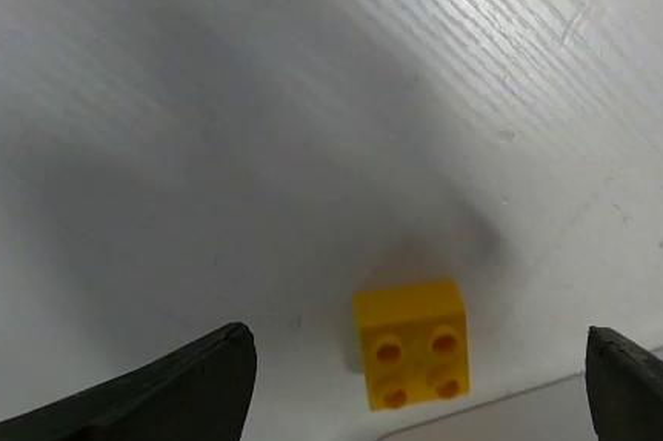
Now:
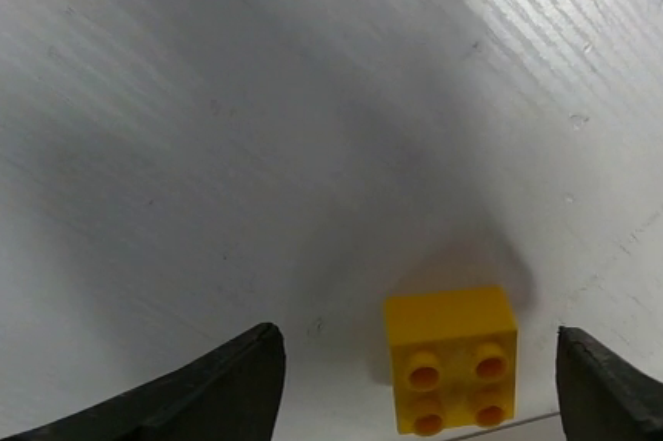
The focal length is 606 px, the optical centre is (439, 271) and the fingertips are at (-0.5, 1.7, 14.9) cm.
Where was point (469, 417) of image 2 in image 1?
[430, 390]
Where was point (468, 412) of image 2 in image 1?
[428, 386]
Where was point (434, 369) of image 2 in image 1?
[396, 347]
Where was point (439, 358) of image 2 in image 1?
[400, 339]
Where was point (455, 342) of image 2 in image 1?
[414, 325]
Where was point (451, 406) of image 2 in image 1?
[413, 381]
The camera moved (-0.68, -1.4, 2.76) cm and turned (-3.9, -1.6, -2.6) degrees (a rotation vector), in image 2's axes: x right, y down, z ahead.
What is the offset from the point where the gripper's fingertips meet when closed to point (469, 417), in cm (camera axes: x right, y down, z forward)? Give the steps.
In image 1: (430, 390)
Lens distortion: small
With the camera's turn undone = (430, 390) rotated by (3.9, 1.6, 2.6) degrees = (443, 348)
Disparity in y = 348 - 417 = -69 px
Pixels from centre = 348 - 271 = 77 px
Depth = (focal length · move down - pixels from centre · move ahead) / disparity = (606 · (-1.4) - 77 · 2.76) / (-69) = (-848.4 - 212.52) / (-69) = -1060.92 / (-69) = 15.4 cm
Right of the camera = (x - centre x) · depth / focal length = (469 - 439) · 15.4 / 606 = 0.8 cm
Down from the camera = (y - centre y) · depth / focal length = (417 - 271) · 15.4 / 606 = 3.7 cm
From the fingertips = (right, down, depth) - fingertips = (0.8, 3.7, 15.4) - (-0.5, 1.7, 14.9) = (1.3, 2.0, 0.5) cm
If I closed now, would that point be between the fingertips? maybe
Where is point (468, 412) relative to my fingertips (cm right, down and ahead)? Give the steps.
In image 1: (428, 386)
Lens distortion: small
With the camera's turn undone = (428, 386) rotated by (3.9, 1.6, 2.6) degrees = (441, 344)
Disparity in y = 344 - 412 = -68 px
Pixels from centre = 344 - 271 = 73 px
Depth = (focal length · move down - pixels from centre · move ahead) / disparity = (606 · (-1.4) - 73 · 2.76) / (-68) = (-848.4 - 201.48) / (-68) = -1049.88 / (-68) = 15.4 cm
Right of the camera = (x - centre x) · depth / focal length = (468 - 439) · 15.4 / 606 = 0.7 cm
Down from the camera = (y - centre y) · depth / focal length = (412 - 271) · 15.4 / 606 = 3.6 cm
From the fingertips = (right, down, depth) - fingertips = (0.7, 3.6, 15.4) - (-0.5, 1.7, 14.9) = (1.2, 1.9, 0.5) cm
If I closed now, would that point be between the fingertips? maybe
